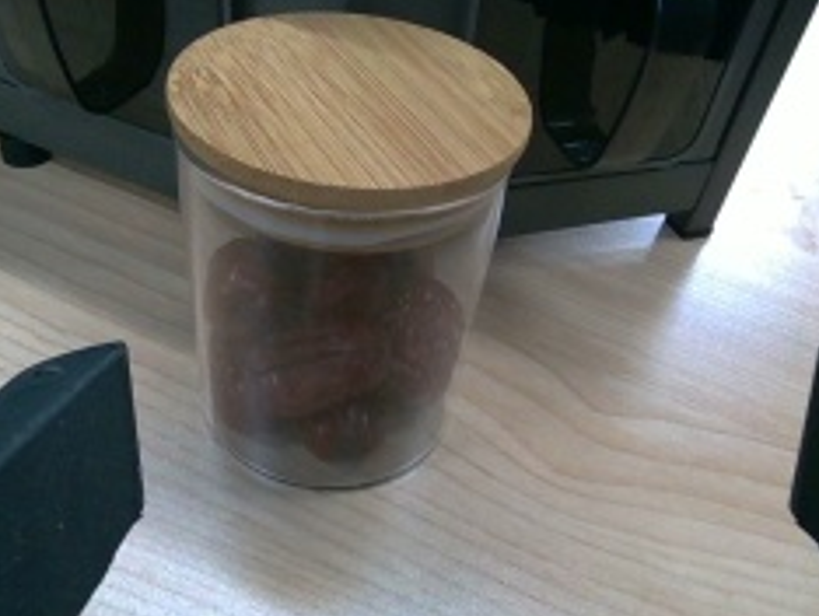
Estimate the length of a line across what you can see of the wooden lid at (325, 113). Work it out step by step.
Real span ≈ 5.7 cm
Opposite edges: (173, 113), (530, 113)
Apparent span = 530 - 173 = 357 px
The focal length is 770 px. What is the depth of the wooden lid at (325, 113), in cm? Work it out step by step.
Distance from the camera = focal length × real span / apparent span = 770 × 5.7 / 357 = 12.3 cm
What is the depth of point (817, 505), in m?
0.093
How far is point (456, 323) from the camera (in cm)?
13.9
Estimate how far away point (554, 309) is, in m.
0.209
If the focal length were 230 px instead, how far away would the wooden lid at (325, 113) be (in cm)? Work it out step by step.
Distance from the camera = focal length × real span / apparent span = 230 × 5.7 / 357 = 3.7 cm
